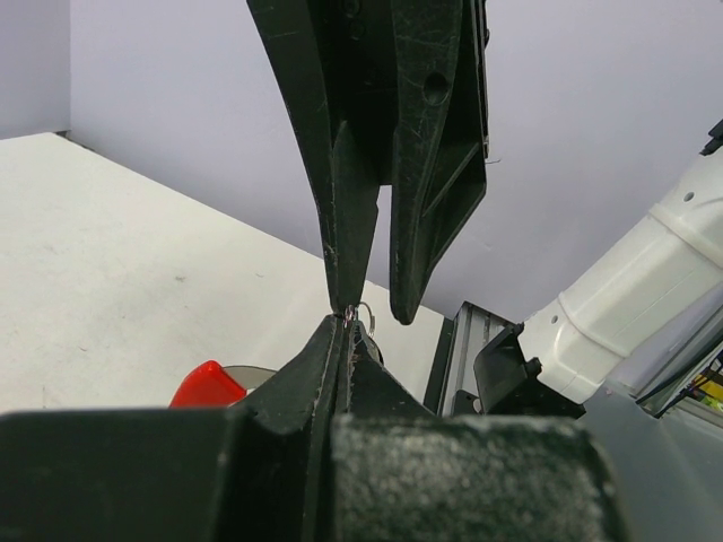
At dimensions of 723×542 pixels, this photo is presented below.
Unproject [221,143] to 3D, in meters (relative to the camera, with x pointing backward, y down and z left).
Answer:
(-0.699, -0.208, 0.217)

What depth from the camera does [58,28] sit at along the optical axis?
26.39 inches

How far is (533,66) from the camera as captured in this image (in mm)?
534

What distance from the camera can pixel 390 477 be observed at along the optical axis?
0.031 metres

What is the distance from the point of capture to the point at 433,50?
0.451ft

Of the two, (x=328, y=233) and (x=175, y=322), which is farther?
(x=175, y=322)

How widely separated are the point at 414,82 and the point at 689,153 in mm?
547

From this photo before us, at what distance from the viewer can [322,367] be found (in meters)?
0.099

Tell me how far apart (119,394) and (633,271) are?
41.3 cm

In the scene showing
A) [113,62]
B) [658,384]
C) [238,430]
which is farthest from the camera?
[113,62]

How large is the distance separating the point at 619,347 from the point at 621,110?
34.7 cm

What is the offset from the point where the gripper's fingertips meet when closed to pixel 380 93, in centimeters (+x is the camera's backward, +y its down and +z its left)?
(-2.2, -8.8, -1.3)

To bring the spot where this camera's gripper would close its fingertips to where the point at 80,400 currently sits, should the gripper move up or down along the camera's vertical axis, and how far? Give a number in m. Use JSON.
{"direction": "down", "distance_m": 0.085}

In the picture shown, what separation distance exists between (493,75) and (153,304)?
48.6 cm

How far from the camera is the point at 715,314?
1.875ft

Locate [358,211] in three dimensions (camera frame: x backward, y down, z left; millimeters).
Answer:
(-175, -25, 0)

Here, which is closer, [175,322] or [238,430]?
[238,430]

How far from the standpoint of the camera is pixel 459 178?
0.191 meters

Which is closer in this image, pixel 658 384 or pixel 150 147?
pixel 658 384

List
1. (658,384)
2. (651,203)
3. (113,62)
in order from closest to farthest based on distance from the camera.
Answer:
(651,203), (658,384), (113,62)

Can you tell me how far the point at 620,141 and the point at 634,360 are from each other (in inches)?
12.51

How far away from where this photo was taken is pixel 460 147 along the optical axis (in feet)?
0.588

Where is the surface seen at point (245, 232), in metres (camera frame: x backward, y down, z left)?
(-0.662, -0.066, 0.169)

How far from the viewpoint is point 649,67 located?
1.648ft

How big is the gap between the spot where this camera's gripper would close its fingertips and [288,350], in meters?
0.352

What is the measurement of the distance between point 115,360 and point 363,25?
0.372 metres

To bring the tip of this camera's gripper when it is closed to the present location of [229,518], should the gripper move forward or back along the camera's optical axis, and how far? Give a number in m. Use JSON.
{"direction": "back", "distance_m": 0.113}
